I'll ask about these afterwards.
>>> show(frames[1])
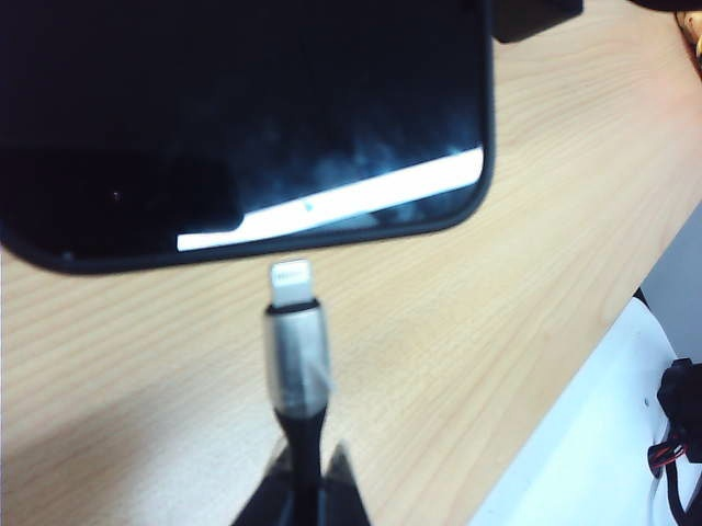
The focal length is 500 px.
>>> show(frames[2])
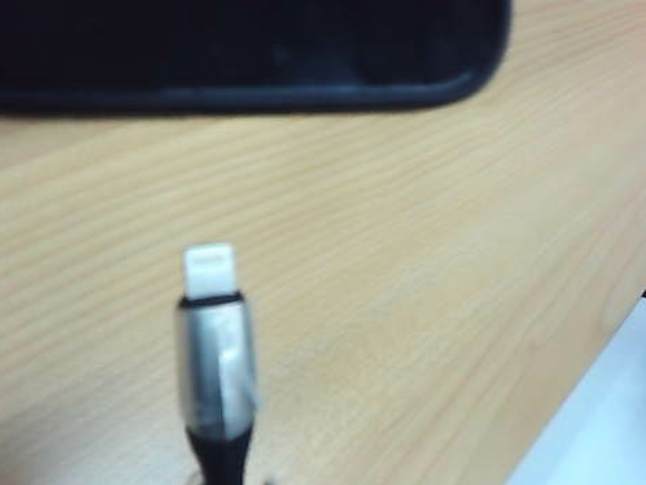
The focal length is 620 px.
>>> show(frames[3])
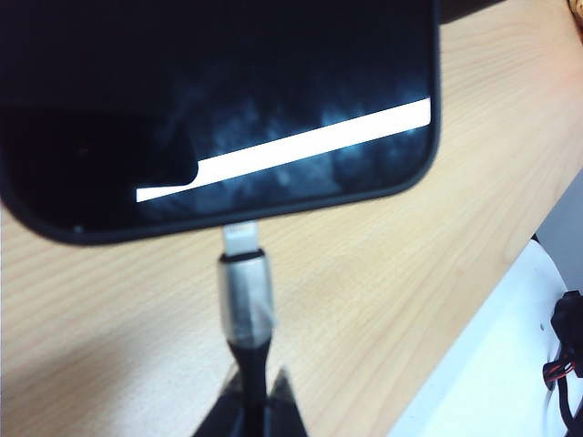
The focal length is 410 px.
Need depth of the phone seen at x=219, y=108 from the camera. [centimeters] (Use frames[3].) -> 6.6 centimeters
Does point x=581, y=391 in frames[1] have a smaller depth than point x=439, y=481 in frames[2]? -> No
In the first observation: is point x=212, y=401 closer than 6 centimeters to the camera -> No
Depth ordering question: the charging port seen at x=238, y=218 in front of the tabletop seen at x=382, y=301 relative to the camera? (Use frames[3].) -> Yes
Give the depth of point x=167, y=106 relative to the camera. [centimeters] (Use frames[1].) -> 6.7 centimeters
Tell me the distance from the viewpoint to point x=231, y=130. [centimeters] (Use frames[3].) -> 6.7 centimeters
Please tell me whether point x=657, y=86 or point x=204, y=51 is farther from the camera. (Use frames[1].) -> Point x=657, y=86
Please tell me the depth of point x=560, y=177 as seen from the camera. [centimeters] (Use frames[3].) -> 44.1 centimeters
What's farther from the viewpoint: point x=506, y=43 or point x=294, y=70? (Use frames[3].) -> Point x=506, y=43
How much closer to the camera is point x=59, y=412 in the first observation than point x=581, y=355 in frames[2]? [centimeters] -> 17.8 centimeters
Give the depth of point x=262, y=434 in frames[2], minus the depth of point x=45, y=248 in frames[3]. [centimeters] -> 4.6 centimeters
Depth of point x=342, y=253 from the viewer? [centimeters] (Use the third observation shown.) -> 21.2 centimeters
